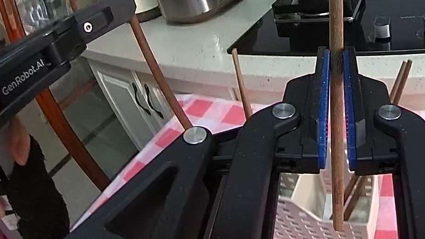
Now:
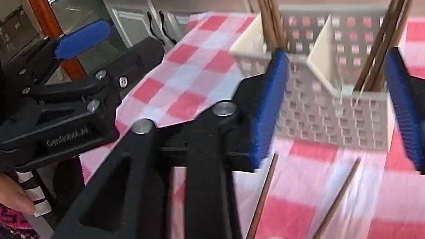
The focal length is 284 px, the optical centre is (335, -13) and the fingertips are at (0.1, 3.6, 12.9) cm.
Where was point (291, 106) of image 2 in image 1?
[280, 221]
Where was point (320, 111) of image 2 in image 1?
[306, 226]
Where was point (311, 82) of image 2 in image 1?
[297, 211]
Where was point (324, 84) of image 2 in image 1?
[309, 214]
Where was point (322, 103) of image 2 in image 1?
[307, 223]
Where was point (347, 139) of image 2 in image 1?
out of view
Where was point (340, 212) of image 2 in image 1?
out of view
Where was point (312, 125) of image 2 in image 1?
[299, 232]
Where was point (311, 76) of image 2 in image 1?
[296, 208]
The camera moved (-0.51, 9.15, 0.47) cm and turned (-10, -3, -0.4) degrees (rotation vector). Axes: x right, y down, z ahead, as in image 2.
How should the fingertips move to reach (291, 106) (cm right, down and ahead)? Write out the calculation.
Match in image 1: (280, 221)
Lens distortion: too large to triangulate
Estimated depth ≈ 26.6 cm
Right of the camera ≈ -4.4 cm
Down from the camera ≈ 12.1 cm
Offset = (right, down, depth) - fingertips = (-4.4, 12.1, 26.6) - (0.1, 3.6, 12.9) = (-4.5, 8.5, 13.7) cm
Would closing now pinch that exact spot? no
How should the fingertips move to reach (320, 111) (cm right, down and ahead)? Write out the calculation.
Match in image 1: (306, 226)
Lens distortion: too large to triangulate
Estimated depth ≈ 25.8 cm
Right of the camera ≈ -1.4 cm
Down from the camera ≈ 12.1 cm
Offset = (right, down, depth) - fingertips = (-1.4, 12.1, 25.8) - (0.1, 3.6, 12.9) = (-1.5, 8.5, 12.9) cm
Would closing now pinch that exact spot? no
